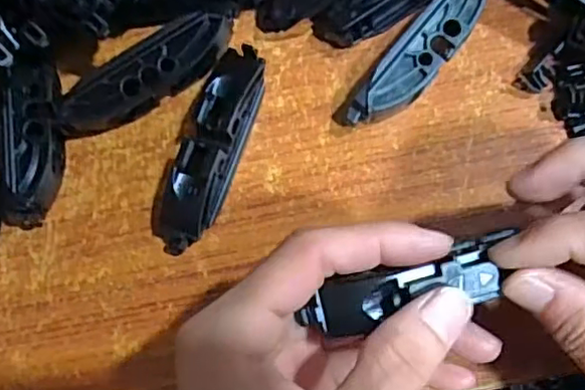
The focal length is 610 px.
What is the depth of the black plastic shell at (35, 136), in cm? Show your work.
Endpoints: (31, 65), (30, 229)
Actual span ≈ 6.4 cm
Span in the image = √((31 - 30)² + (229 - 65)²) = 164 px
Depth = focal length × actual span / span in the image = 610 × 6.4 / 164 = 23.8 cm
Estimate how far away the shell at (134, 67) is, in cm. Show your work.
Endpoints: (59, 127), (232, 21)
Actual span ≈ 8.0 cm
Span in the image = √((232 - 59)² + (127 - 21)²) = 203 px
Depth = focal length × actual span / span in the image = 610 × 8.0 / 203 = 24.0 cm
